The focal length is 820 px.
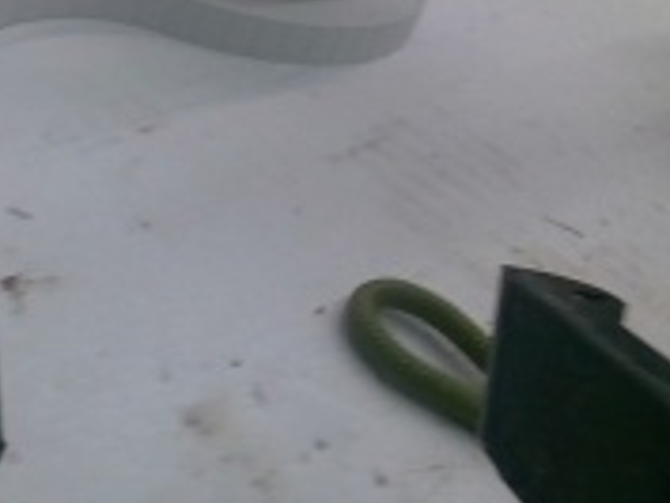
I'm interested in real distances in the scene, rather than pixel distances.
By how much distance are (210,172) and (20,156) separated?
0.172ft

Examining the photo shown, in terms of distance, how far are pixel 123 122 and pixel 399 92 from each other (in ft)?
0.37

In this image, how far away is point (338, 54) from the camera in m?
0.30

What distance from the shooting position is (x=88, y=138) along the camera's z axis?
0.724 ft

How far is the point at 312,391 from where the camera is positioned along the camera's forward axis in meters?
0.18

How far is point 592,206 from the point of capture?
29.6 cm

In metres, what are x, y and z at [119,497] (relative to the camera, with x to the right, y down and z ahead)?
(-0.039, 0.045, 0.144)

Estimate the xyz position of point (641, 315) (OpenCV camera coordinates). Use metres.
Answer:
(0.086, 0.019, 0.256)

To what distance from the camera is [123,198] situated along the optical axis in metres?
0.21

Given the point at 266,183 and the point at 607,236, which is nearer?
the point at 266,183

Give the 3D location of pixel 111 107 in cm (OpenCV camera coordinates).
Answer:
(-6.5, -4.2, 23.6)

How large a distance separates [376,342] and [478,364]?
0.095 feet

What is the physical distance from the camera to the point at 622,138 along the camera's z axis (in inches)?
13.62

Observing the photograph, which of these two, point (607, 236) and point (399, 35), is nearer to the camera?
point (607, 236)

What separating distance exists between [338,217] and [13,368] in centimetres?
10.8

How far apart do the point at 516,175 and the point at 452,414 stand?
0.402 ft

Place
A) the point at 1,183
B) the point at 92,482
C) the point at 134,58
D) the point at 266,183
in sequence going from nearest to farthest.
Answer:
the point at 92,482, the point at 1,183, the point at 266,183, the point at 134,58

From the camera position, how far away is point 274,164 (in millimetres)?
244

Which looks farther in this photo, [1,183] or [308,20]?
[308,20]

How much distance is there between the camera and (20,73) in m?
0.23

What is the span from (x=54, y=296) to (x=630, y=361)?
12.4 centimetres

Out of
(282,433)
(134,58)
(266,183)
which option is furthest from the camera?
(134,58)

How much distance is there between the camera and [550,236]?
27.1 cm
